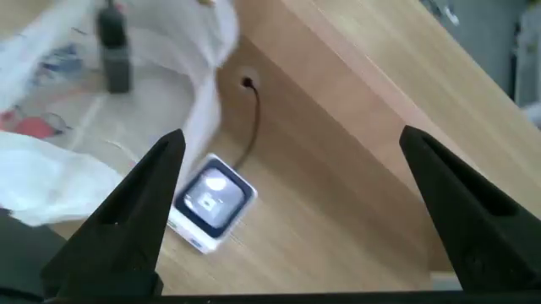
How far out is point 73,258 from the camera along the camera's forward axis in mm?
62

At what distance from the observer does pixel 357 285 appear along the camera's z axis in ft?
1.566

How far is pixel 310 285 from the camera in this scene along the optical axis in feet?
1.442

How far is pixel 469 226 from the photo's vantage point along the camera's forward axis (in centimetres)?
7.7

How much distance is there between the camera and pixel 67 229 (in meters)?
0.322

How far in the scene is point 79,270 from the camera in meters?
0.060
